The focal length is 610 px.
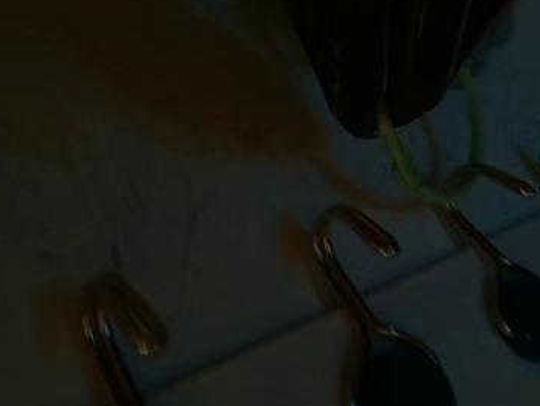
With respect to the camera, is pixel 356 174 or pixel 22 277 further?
pixel 356 174

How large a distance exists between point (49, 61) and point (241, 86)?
0.031 meters

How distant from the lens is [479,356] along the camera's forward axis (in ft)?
0.351

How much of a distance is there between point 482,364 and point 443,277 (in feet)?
0.056

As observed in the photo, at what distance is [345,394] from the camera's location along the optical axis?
0.093 metres

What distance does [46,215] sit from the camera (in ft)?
0.279

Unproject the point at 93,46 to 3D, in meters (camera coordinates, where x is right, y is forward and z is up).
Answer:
(-0.027, 0.097, 0.025)

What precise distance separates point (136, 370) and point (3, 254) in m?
0.023

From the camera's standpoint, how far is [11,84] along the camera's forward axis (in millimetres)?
90

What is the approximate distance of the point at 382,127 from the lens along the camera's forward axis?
10.1 cm

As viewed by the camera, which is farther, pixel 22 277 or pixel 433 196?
pixel 433 196

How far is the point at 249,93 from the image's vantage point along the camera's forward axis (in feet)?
0.352

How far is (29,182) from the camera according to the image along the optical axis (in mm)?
86

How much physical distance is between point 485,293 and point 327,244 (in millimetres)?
35

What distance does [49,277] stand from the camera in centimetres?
8.2

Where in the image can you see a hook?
[505, 177]

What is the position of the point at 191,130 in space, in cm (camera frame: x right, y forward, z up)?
(-1.3, 10.0, 1.2)
